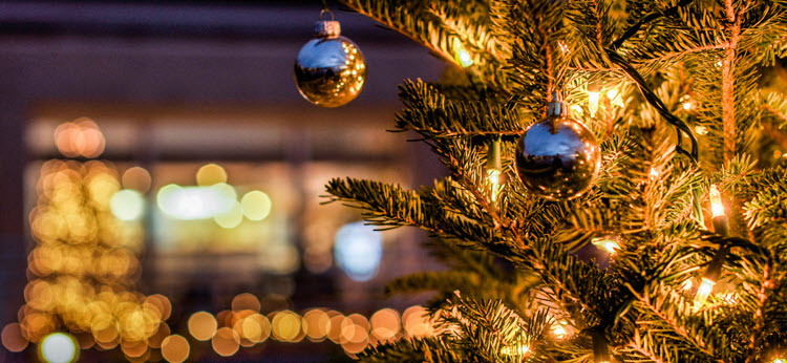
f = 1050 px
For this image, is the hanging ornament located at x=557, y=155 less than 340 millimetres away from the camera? Nope.
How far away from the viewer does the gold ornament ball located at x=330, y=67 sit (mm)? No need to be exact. 907 millimetres.
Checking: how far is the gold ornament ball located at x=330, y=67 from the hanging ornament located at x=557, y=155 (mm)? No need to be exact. 293 millimetres.
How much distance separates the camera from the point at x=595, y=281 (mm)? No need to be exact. 737 millimetres.
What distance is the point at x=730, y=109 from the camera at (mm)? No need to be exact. 824 millimetres.
